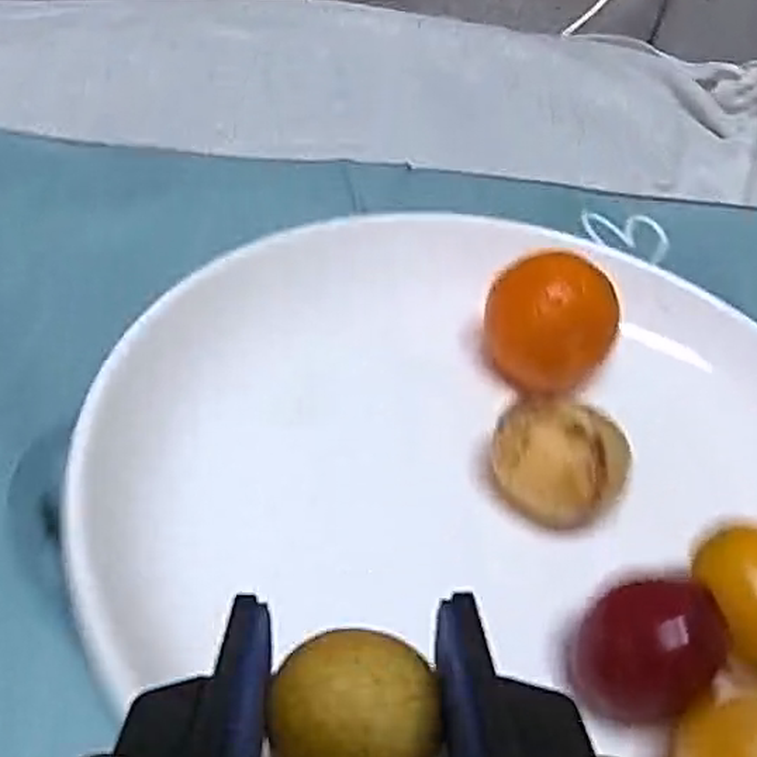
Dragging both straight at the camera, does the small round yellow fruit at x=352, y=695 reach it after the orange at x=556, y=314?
no

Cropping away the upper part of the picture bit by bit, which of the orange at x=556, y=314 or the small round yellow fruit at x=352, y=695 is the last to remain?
the small round yellow fruit

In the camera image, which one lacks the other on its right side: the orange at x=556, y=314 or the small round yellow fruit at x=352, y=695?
the orange

